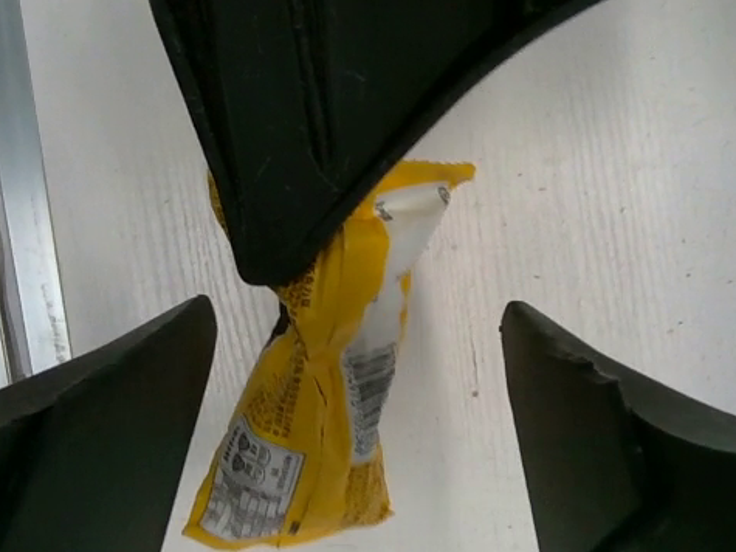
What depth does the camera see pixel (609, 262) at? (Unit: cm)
roughly 23.9 centimeters

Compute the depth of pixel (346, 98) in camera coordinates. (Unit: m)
roughly 0.112 meters

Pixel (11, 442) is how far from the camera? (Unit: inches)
roughly 2.8 inches

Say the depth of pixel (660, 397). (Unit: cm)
roughly 8.7 centimeters

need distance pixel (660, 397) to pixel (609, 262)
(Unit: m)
roughly 0.163 meters

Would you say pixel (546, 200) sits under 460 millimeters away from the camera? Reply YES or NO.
YES

